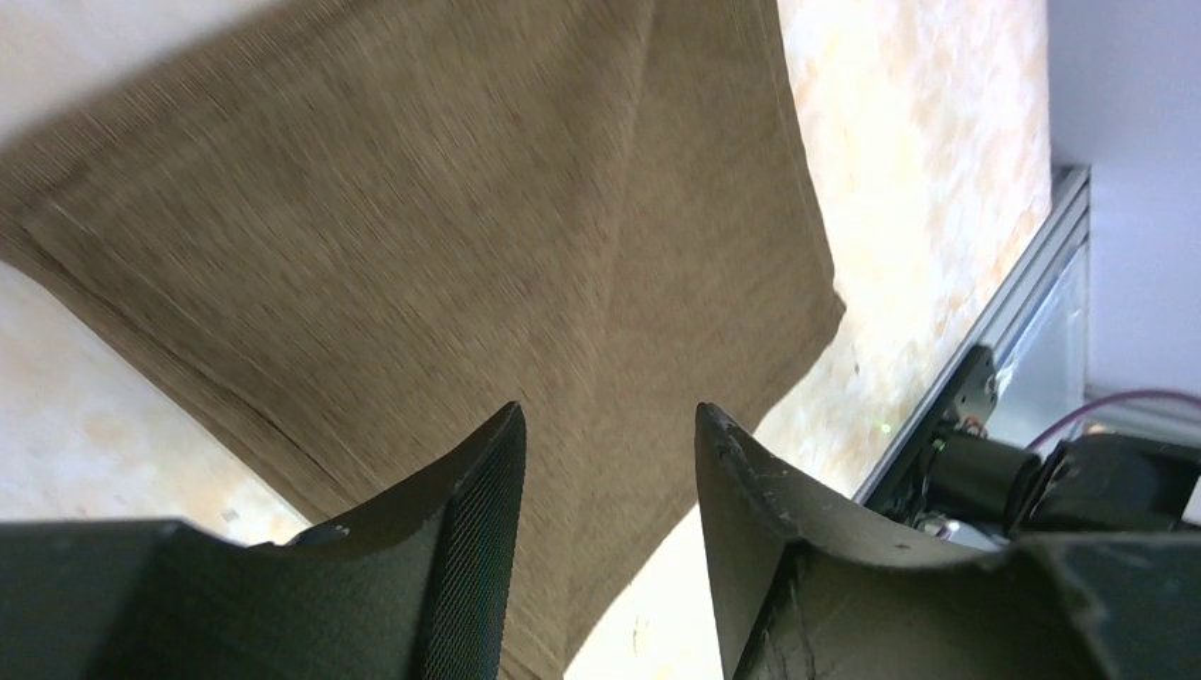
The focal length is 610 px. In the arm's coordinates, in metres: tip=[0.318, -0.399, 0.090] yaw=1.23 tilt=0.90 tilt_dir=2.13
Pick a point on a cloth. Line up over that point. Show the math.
Cloth: pixel (422, 211)
Spot straight below the gripper: (478, 362)
Offset right in the image ~ -0.017 m
Offset up in the image ~ 0.050 m
Image right, in the arm's axes = (cos(yaw), sin(yaw)) = (cos(1.23), sin(1.23)) = (0.334, 0.942)
Image up, in the arm's axes = (-sin(yaw), cos(yaw)) = (-0.942, 0.334)
Move = offset right * image right + offset up * image up = -0.017 * (0.334, 0.942) + 0.050 * (-0.942, 0.334) = (-0.053, 0.001) m
Target = tip + move = (0.318, -0.399) + (-0.053, 0.001) = (0.265, -0.398) m
Distance to move = sqrt((-0.053)**2 + 0.001**2) = 0.053 m
Lined up before moving (within 0.02 m)? 0.053 >= 0.02, so no
